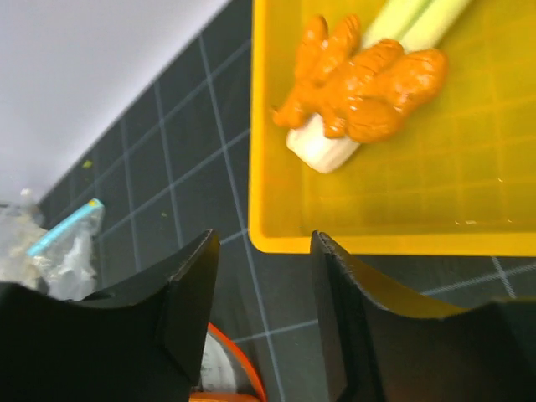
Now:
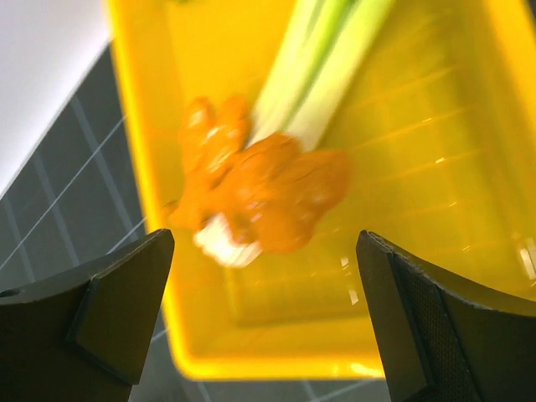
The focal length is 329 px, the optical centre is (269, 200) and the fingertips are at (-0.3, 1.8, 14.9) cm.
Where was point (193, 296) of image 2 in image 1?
[275, 189]
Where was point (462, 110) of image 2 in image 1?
out of view
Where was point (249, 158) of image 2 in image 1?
[356, 60]
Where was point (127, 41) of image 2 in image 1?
out of view
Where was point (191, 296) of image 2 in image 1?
[274, 191]
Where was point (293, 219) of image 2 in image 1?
[387, 108]
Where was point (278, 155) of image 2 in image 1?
[382, 56]
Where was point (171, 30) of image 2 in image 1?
out of view
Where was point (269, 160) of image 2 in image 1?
[373, 61]
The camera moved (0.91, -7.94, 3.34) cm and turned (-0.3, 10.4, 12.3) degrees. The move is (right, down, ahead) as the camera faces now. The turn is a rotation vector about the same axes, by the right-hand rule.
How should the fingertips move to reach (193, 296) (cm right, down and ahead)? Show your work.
In image 1: (275, 189)
Lens distortion: small
Without the rotation = (275, 189) rotated by (0.3, -10.4, -12.3) degrees = (213, 193)
Shift in y = 193 − 296 = -103 px
Pixels from centre = 193 − 200 = -7 px
Depth = (focal length × move down − pixels from centre × move ahead) ÷ shift = (329 × (-7.94) − (-7) × 3.34) ÷ (-103) = (-2612.26 − (-23.38)) ÷ (-103) = -2588.88 ÷ (-103) = 25.1 cm
Right of the camera = (x − centre x) × depth ÷ focal length = (193 − 269) × 25.1 ÷ 329 = -5.8 cm
Down from the camera = (y − centre y) × depth ÷ focal length = (296 − 200) × 25.1 ÷ 329 = 7.3 cm
From the fingertips = (right, down, depth) − fingertips = (-5.8, 7.3, 25.1) − (-0.3, 1.8, 14.9) = (-5.5, 5.5, 10.2) cm
Is that point where the fingertips would close? no
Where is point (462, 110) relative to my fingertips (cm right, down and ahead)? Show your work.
In image 1: out of view, so can't triangulate
Depth by eye ≈ 19.9 cm
Right of the camera ≈ 11.9 cm
Down from the camera ≈ -5.5 cm
From the fingertips = (right, down, depth) − fingertips = (11.9, -5.5, 19.9) − (-0.3, 1.8, 14.9) = (12.2, -7.3, 5.0) cm
Is that point where the fingertips would close? no
